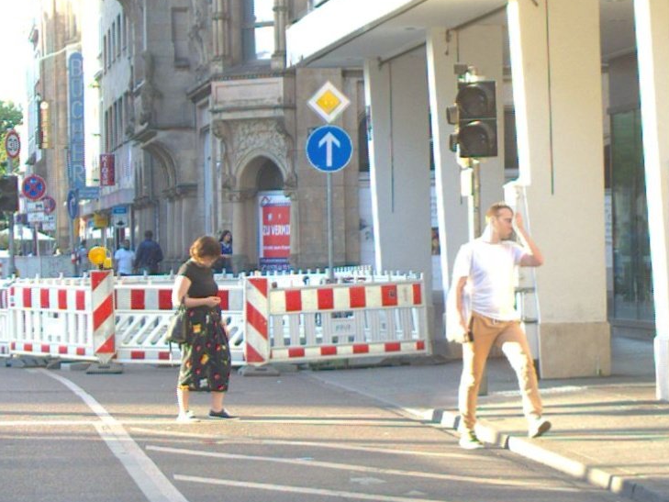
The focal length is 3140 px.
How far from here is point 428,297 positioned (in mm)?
38240

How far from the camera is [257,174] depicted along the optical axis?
228ft

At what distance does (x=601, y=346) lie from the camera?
33171 millimetres

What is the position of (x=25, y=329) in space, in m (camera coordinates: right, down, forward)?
(-4.10, 1.04, 41.66)

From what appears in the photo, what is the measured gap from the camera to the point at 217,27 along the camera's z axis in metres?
75.1

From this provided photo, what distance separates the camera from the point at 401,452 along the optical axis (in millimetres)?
23864

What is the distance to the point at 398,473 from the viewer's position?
21954 millimetres

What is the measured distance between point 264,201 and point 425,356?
31510mm

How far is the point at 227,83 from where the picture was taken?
75.3 m

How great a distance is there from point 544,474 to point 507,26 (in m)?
17.7

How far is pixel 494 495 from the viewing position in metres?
20.3

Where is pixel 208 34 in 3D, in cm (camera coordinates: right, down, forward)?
(-321, -547, 7990)

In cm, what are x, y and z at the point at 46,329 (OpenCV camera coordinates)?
(-371, 101, 4036)

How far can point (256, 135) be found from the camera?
6952 centimetres

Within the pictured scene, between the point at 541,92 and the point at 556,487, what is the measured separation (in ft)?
42.6

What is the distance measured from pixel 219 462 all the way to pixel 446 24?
17095 mm

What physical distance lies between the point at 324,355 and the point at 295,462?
594 inches
